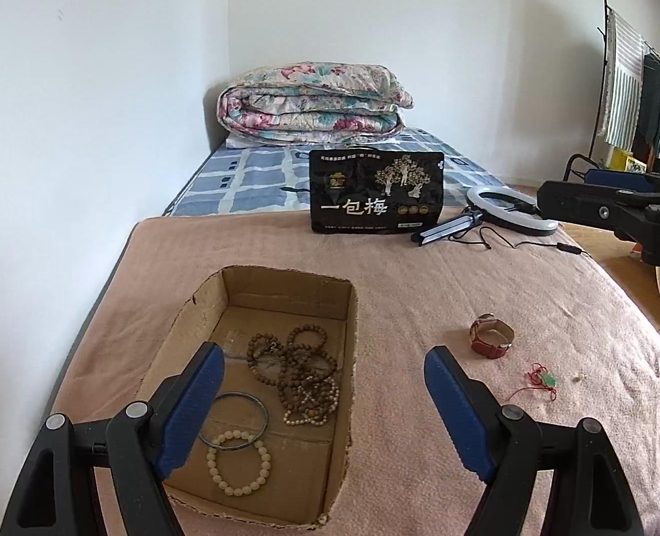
Compared with point x=447, y=385, point x=205, y=94 is farther from the lens by 33 in.
Compared with point x=83, y=367, point x=220, y=27 is farther from the lens by 28 in.
Compared with point x=569, y=387, point x=267, y=238 is farther from the lens by 10 in.
Point x=154, y=249 lies at roughly 19 in from the camera.
